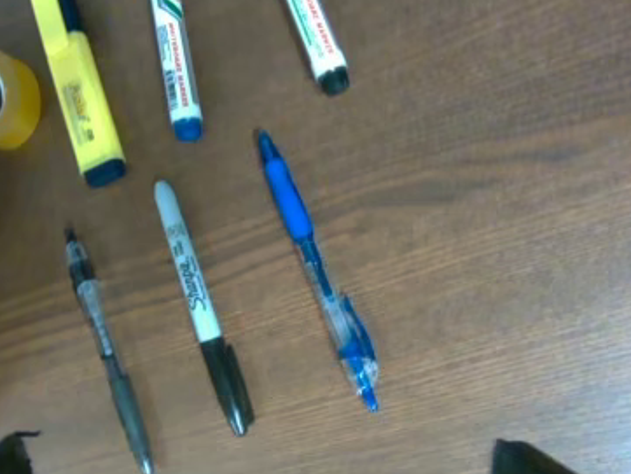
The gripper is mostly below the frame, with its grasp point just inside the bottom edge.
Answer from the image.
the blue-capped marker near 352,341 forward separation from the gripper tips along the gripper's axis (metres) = 0.157
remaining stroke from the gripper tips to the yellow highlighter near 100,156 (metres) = 0.225
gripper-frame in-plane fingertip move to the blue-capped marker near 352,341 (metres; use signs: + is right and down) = +0.039, +0.075
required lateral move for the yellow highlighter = left
